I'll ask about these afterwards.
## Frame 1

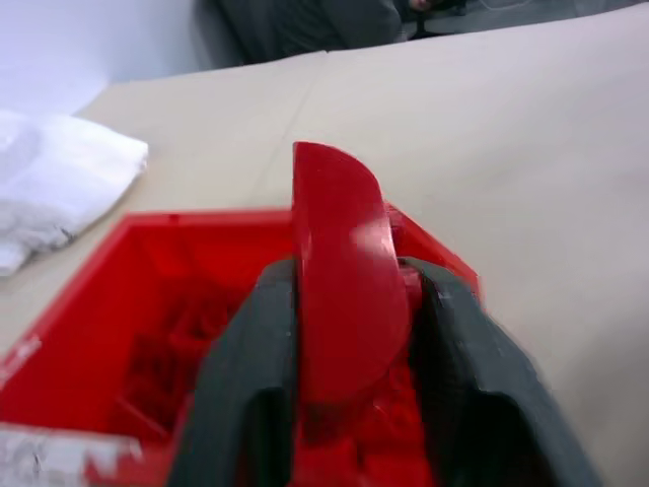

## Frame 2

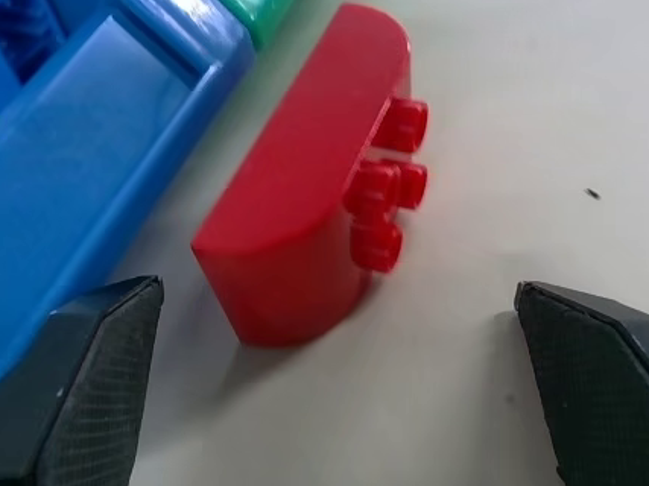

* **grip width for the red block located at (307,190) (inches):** 1
